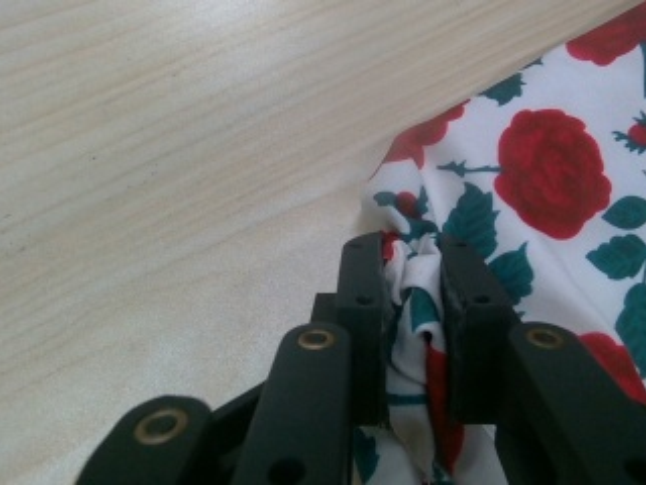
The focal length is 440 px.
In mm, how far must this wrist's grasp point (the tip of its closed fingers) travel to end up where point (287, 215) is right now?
34

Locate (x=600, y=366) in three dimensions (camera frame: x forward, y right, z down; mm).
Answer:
(58, 39, 17)

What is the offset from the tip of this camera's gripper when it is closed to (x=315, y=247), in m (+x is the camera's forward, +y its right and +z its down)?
(0.006, -0.021, -0.006)

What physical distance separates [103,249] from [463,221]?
0.091 metres

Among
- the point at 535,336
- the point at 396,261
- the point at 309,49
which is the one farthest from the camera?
the point at 309,49

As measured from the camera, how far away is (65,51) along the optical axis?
0.470ft

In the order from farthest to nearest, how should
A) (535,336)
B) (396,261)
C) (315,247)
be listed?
(315,247)
(396,261)
(535,336)

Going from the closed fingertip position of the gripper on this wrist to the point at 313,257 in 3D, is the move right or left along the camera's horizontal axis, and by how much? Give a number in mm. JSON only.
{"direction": "left", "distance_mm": 22}

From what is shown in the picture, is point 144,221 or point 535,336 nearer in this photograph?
point 535,336

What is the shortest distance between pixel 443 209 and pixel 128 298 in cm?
8.0

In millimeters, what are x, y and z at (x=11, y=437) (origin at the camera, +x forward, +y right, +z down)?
(103, -69, 43)

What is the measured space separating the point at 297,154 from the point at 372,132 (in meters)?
0.024

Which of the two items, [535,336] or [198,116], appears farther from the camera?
[198,116]

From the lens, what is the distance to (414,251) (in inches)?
3.65

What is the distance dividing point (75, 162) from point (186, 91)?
3.7cm

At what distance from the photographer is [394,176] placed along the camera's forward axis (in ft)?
0.294

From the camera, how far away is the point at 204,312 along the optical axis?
0.112 meters

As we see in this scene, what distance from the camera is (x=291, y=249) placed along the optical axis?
0.387ft

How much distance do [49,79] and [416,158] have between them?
11.7cm

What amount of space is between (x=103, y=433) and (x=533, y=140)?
0.378 ft

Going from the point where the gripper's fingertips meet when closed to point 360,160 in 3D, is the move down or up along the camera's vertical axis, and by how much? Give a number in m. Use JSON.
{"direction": "up", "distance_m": 0.031}

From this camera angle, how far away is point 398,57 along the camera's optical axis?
14.2cm

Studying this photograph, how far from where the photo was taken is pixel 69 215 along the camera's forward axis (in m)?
0.123

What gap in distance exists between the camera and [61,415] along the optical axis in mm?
104

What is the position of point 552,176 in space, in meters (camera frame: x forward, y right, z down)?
(0.088, 0.048, -0.014)

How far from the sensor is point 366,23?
14.7 cm
